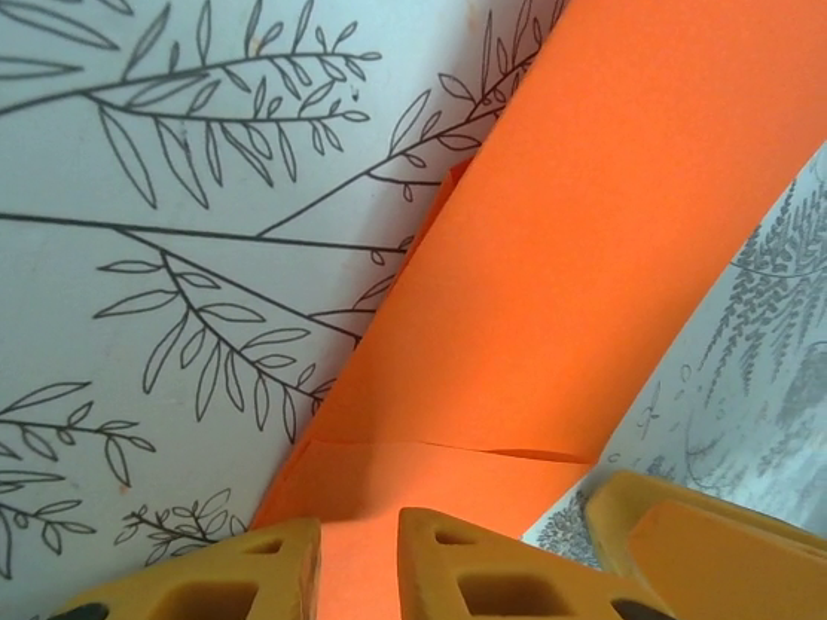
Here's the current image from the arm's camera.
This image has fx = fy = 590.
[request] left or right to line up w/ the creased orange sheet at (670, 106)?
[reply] With the gripper as reference, the creased orange sheet at (670, 106) sits to the right.
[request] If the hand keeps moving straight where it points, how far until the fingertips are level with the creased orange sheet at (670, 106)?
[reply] The fingertips would draw level with the creased orange sheet at (670, 106) after a forward move of 39 mm.
